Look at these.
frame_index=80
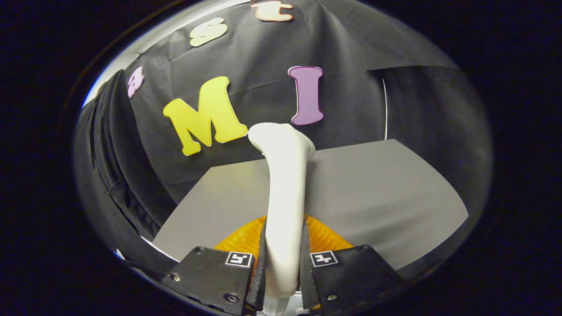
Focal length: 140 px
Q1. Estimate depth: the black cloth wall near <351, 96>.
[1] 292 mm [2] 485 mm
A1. [2]

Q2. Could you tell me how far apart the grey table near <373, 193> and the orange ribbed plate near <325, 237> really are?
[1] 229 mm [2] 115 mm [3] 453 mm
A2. [2]

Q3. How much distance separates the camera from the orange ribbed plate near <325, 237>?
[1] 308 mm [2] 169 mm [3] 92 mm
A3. [3]

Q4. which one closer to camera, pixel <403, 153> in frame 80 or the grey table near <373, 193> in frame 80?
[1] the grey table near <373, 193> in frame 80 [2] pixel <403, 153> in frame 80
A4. [1]

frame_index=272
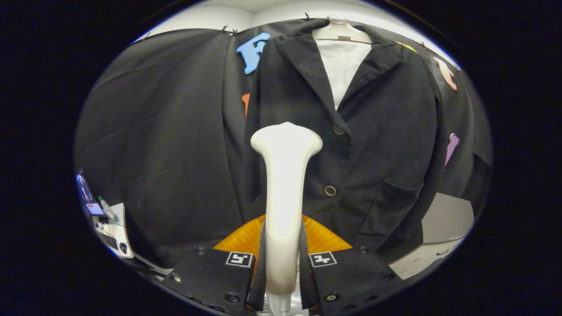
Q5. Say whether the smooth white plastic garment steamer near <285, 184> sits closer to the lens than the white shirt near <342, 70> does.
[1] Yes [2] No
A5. [1]

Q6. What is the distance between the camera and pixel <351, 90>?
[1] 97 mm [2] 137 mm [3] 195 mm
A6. [3]

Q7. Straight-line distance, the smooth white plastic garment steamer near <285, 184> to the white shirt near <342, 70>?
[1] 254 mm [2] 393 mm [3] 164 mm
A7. [1]

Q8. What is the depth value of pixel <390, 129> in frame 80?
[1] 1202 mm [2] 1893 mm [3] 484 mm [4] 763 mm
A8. [3]

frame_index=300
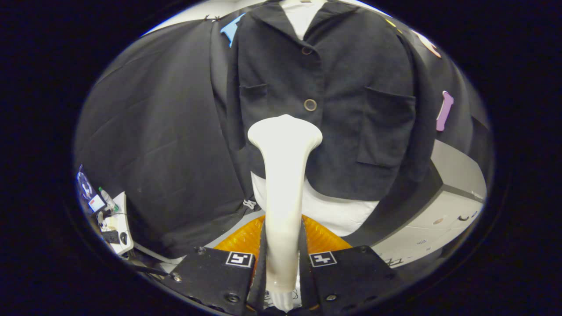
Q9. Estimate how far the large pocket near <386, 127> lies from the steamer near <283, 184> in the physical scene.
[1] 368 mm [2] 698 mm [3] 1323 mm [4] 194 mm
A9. [4]

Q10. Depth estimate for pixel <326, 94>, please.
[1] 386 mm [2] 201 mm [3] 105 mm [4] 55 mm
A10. [2]

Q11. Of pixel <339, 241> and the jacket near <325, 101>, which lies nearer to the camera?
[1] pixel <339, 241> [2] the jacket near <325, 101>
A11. [1]

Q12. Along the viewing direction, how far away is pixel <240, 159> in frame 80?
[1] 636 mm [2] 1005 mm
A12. [1]

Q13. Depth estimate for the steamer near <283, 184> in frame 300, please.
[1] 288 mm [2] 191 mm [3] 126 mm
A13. [3]

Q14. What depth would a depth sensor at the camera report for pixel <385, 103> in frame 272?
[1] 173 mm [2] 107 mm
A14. [1]

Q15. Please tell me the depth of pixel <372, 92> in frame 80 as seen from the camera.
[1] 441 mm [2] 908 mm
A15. [1]

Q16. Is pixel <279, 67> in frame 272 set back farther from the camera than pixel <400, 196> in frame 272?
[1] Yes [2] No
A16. [1]

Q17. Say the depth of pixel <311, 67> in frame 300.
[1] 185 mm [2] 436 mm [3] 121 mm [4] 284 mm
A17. [1]

